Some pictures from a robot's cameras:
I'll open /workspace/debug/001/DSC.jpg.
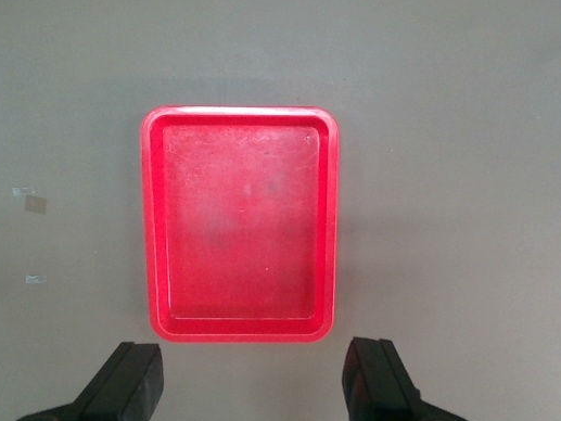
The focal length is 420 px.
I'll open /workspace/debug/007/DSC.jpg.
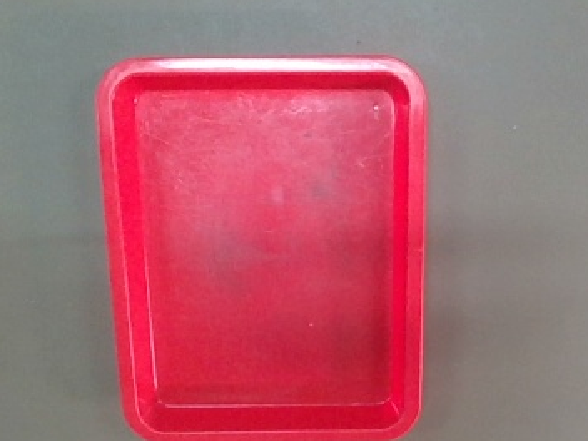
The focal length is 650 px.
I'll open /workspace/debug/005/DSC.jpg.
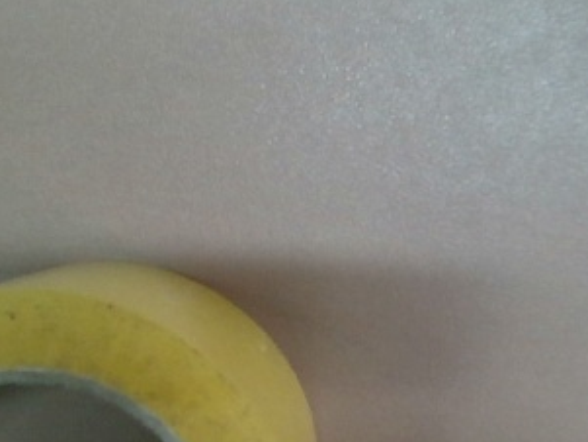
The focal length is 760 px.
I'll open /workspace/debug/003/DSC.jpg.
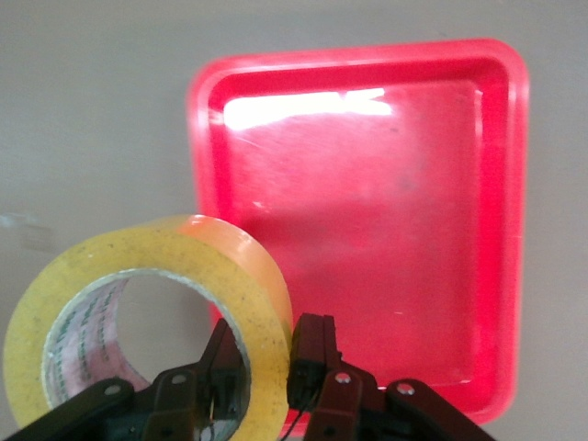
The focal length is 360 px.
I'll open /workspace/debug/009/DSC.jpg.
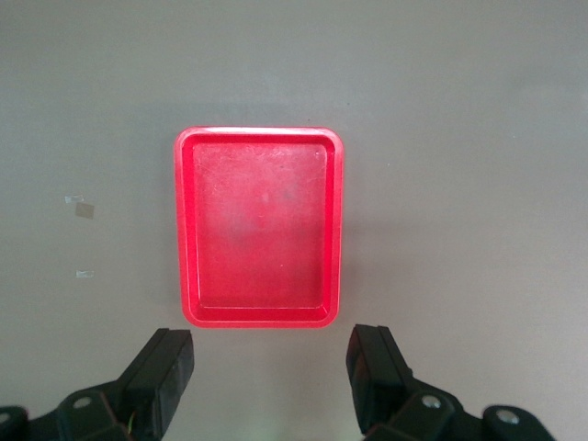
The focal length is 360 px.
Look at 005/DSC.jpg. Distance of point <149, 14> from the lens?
Looks like 178 mm.
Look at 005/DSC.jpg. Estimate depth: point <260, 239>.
That's 179 mm.
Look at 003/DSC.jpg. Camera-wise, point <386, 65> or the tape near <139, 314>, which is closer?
The closer one is point <386, 65>.
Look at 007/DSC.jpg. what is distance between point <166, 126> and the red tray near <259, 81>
Straight line: 89 mm.
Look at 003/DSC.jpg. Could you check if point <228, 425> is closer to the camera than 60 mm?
No.
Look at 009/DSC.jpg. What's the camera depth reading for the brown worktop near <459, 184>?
595 mm from the camera.
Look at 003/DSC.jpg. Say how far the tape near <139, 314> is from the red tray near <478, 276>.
It comes to 320 mm.
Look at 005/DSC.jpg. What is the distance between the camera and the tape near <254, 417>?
Its depth is about 131 mm.
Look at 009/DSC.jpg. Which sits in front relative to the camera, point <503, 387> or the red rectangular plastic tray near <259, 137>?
The red rectangular plastic tray near <259, 137> is nearer.
